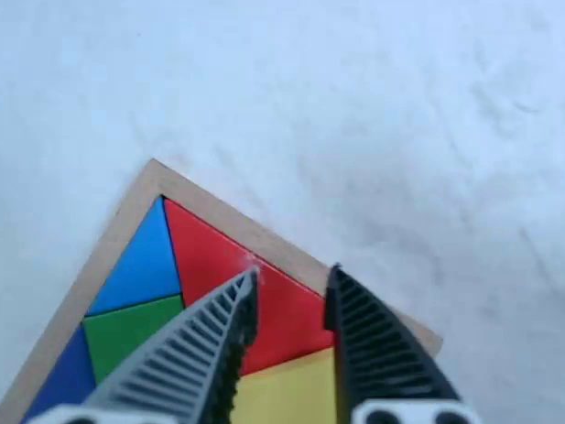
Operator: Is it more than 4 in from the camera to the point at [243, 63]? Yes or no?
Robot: yes
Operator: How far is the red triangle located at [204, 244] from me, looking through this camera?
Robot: 5.8 in
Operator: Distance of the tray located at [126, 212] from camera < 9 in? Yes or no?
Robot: yes
